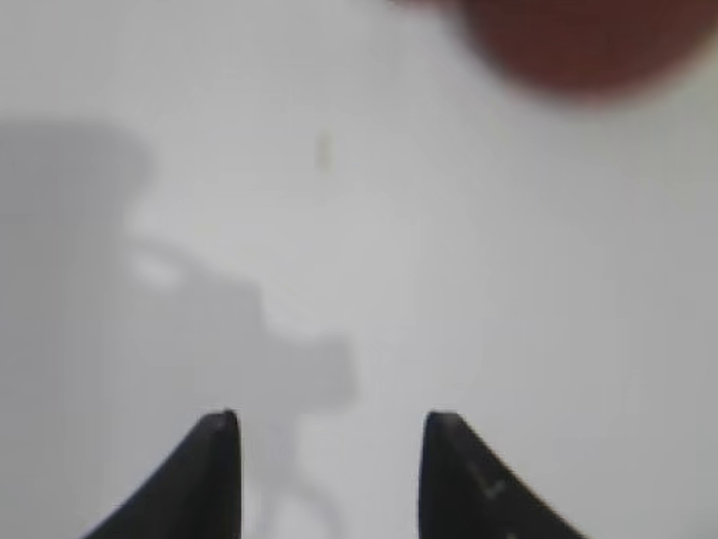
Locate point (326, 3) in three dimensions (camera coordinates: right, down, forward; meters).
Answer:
(-0.012, -0.098, 0.272)

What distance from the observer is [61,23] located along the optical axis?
25.6 cm

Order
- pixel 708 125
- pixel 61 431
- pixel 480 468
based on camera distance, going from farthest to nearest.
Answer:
pixel 708 125 > pixel 61 431 > pixel 480 468

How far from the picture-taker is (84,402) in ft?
0.75

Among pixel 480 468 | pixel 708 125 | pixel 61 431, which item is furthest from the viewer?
pixel 708 125

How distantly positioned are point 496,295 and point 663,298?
5.9 centimetres

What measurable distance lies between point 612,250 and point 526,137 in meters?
0.05

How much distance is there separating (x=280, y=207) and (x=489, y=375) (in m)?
0.09

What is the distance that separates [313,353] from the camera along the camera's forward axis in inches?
9.51

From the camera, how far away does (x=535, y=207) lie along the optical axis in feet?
0.87

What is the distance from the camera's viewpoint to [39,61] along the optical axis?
252 mm

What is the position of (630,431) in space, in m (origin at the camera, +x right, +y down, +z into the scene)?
(0.090, 0.054, 0.250)

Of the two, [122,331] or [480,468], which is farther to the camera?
[122,331]

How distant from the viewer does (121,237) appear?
242mm

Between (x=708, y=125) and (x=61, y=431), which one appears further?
(x=708, y=125)

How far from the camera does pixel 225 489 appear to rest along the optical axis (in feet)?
0.33

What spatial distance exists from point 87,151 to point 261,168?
0.06 metres

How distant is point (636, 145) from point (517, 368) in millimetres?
95

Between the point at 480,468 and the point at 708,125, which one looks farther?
the point at 708,125

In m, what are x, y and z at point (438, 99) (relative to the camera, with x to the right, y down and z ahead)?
(0.029, -0.062, 0.269)

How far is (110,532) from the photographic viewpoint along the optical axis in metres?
0.08

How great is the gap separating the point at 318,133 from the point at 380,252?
0.159ft

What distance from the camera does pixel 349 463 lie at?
0.23m
